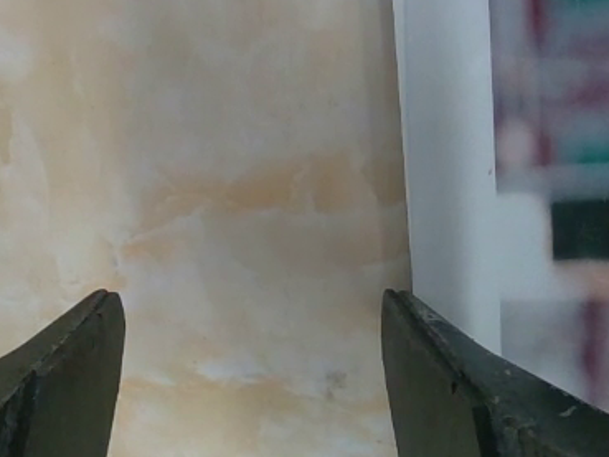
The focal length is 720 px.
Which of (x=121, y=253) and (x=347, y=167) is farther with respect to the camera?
(x=121, y=253)

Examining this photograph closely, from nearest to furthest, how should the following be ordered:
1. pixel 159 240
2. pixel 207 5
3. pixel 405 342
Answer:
pixel 405 342 → pixel 207 5 → pixel 159 240

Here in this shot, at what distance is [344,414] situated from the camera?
16.4 centimetres

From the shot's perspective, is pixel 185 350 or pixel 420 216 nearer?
pixel 420 216

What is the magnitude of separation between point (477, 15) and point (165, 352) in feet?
0.347

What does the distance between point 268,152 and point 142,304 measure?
2.05 inches

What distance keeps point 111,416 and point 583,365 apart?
0.090 meters

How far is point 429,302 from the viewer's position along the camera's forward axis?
14.6cm

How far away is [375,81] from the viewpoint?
140 mm

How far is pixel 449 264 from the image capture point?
14.3 cm

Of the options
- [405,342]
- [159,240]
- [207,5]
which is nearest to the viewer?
[405,342]

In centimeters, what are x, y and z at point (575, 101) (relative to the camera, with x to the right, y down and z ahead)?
(4.7, -2.2, 12.7)

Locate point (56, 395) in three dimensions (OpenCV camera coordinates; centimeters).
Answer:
(-3.4, 2.3, 9.6)

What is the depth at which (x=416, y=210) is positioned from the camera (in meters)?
0.142

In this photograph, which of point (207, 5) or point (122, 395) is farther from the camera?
point (122, 395)

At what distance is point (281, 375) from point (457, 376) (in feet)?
0.242

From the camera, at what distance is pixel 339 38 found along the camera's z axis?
0.460 feet

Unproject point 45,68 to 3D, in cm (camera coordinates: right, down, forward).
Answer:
(-6.1, -3.8, 16.4)

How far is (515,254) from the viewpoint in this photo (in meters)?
0.138

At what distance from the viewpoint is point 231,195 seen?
0.158 meters

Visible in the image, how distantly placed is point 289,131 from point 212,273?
39mm

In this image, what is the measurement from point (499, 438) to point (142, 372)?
118mm

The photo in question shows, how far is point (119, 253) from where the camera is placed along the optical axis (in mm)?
172
